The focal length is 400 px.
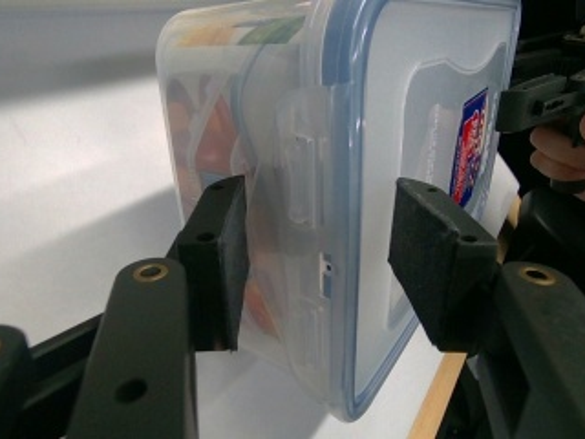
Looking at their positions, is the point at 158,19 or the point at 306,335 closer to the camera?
the point at 306,335

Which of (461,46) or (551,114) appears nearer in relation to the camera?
(461,46)

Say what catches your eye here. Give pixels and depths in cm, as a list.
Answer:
- side latch (300, 165): 10.3 cm

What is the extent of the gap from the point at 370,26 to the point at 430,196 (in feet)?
0.14

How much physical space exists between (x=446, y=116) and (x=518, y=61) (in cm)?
11.8

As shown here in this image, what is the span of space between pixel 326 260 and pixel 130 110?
0.13 meters

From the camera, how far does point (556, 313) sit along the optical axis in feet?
0.21

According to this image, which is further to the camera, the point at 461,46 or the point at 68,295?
the point at 461,46

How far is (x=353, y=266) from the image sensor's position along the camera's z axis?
0.11m

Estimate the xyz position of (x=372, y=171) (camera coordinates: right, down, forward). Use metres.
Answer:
(0.023, -0.014, 0.116)

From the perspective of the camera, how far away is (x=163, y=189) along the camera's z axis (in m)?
0.18

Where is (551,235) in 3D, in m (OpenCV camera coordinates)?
(0.262, 0.016, 0.398)

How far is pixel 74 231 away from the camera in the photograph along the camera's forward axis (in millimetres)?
147

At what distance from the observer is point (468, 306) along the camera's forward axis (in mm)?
82

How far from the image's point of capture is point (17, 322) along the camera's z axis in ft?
0.41

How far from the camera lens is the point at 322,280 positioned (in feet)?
0.38

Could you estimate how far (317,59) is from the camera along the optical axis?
0.09 metres

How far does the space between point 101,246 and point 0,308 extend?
38 mm
